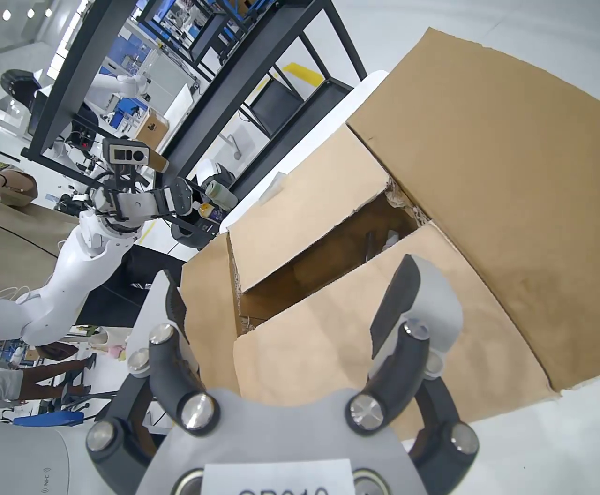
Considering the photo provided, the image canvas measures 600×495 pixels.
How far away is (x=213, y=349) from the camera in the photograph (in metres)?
0.281

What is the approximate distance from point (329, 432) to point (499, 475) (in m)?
0.304

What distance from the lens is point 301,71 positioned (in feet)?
5.695

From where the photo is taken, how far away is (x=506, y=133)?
15.4 cm

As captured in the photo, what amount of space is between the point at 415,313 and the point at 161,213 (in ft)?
1.351

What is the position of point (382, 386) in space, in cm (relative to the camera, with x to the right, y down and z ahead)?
(2.6, 3.9, 6.3)

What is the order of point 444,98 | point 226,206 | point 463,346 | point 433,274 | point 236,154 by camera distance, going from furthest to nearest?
point 236,154
point 226,206
point 444,98
point 463,346
point 433,274

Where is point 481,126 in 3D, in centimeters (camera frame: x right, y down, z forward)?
(14.9, -9.6, 16.6)

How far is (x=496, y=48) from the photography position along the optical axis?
37.06 inches

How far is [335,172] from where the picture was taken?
0.849 ft

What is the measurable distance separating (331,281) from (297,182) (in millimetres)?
185

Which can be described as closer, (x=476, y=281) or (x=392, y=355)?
(x=392, y=355)

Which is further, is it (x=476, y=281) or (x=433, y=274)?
(x=476, y=281)

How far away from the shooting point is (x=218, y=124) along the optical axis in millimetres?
624

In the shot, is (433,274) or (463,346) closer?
(433,274)

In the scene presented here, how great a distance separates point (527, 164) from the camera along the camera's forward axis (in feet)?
0.464

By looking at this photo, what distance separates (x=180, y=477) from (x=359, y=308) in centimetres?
15.7

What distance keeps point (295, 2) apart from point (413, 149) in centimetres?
78.3

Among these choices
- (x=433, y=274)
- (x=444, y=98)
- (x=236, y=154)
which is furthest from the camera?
(x=236, y=154)

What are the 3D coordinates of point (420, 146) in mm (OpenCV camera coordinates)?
(114, -89, 194)

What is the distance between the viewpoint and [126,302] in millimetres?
699

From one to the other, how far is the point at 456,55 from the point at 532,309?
22.9 cm

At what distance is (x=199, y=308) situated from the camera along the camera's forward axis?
332 mm
